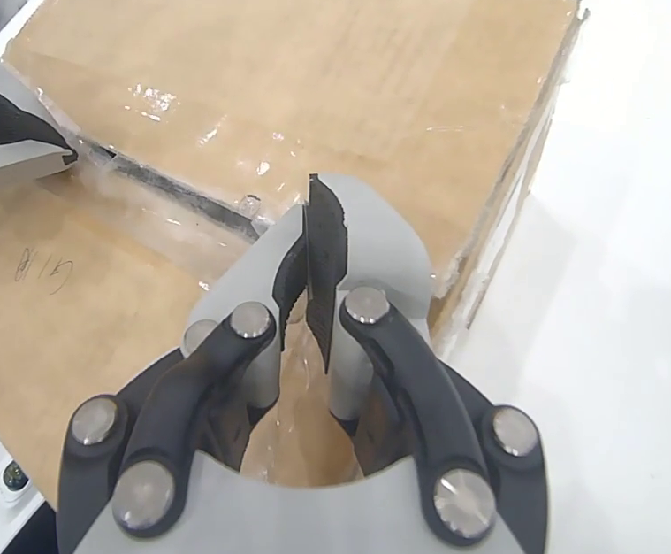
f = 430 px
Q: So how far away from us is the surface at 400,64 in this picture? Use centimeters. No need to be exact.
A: 15
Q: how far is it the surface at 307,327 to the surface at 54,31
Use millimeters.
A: 246
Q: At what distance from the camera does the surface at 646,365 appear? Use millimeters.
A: 250
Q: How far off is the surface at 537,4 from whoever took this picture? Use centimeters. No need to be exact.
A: 14
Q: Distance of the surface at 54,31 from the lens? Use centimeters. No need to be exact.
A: 22
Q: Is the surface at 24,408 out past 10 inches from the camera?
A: No.
